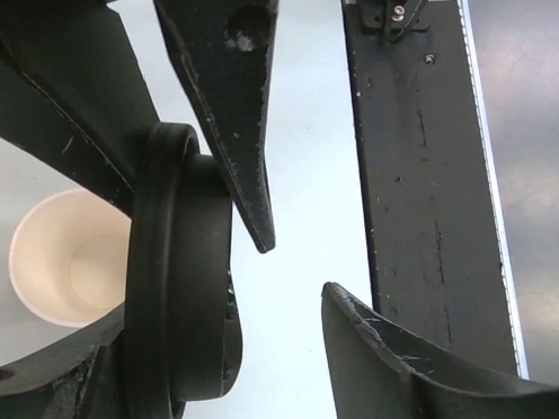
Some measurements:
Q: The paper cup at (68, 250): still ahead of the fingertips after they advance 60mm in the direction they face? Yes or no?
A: Yes
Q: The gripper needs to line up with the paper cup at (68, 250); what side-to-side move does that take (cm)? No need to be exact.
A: left by 14
